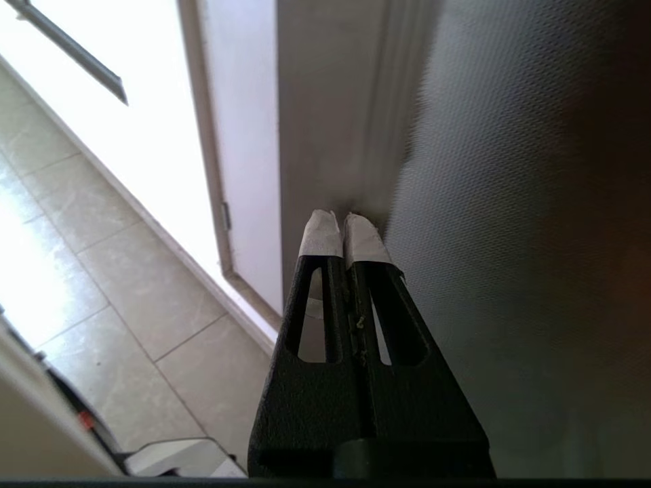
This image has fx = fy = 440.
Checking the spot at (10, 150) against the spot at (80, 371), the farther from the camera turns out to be the spot at (10, 150).
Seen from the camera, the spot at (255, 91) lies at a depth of 0.81 meters.
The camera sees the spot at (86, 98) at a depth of 1.61 meters.
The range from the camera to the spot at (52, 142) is 2.10 meters.
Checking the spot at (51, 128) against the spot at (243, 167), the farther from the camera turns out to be the spot at (51, 128).
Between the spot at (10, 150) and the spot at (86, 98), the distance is 0.77 meters.
